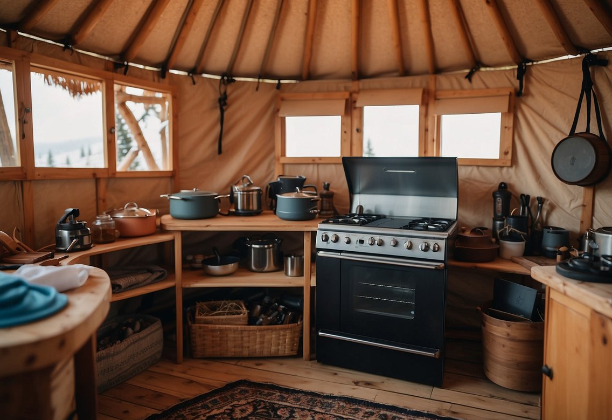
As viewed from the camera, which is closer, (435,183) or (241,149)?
(435,183)

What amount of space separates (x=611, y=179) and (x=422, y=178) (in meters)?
1.27

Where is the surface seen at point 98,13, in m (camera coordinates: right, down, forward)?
(-1.36, -1.28, 2.80)

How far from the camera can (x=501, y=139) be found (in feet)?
11.4

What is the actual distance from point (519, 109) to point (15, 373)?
3549 millimetres

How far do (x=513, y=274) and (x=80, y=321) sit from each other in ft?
10.6

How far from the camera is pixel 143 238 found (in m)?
2.93

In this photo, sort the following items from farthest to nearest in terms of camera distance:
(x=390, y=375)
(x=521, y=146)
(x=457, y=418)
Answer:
(x=521, y=146) > (x=390, y=375) > (x=457, y=418)

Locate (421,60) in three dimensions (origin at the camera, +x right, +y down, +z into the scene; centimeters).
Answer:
(96, -125, 363)

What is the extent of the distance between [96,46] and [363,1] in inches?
79.3

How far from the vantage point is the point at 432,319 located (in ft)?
8.97

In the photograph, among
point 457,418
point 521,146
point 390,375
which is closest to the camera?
point 457,418

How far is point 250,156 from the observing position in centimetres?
399

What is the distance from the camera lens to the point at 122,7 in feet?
9.70

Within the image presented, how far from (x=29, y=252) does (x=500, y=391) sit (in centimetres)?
293

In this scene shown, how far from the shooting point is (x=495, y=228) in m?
3.36

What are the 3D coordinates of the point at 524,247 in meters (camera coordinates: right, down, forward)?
(1.60, 0.27, 3.18)

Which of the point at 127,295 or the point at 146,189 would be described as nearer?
the point at 127,295

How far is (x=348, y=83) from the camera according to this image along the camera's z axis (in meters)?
3.88

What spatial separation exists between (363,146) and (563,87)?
5.14ft

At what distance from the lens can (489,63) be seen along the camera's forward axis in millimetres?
3490

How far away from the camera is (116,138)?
336 cm
